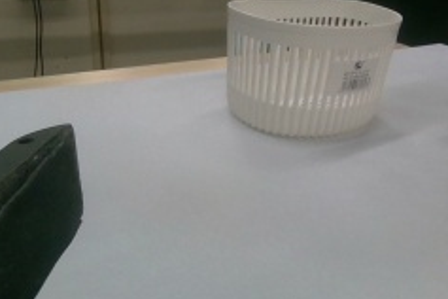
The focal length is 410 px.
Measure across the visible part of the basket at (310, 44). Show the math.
True size ≈ 14.3 cm
Opposite edges: (227, 20), (387, 65)
Size in pixels = √((387 − 227)² + (65 − 20)²) = 166 px
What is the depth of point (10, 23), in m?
1.329
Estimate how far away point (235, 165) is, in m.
0.316
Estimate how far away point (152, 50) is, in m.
1.635
